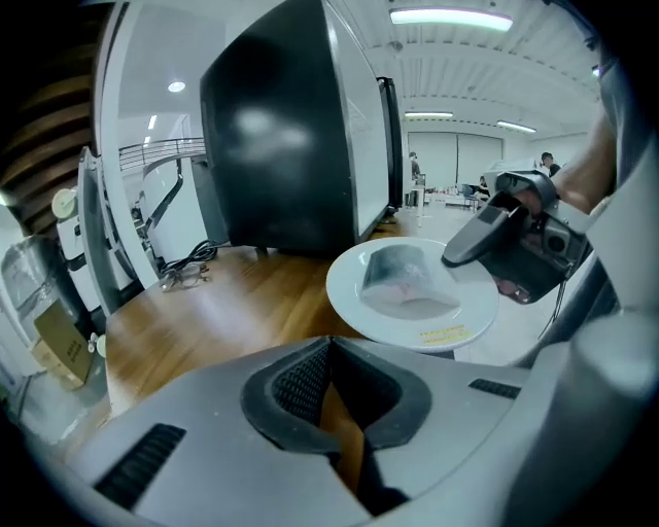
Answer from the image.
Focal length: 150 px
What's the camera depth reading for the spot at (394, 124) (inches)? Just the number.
19.0
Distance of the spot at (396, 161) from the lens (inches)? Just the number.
21.3
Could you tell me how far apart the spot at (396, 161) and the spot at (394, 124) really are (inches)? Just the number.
6.4
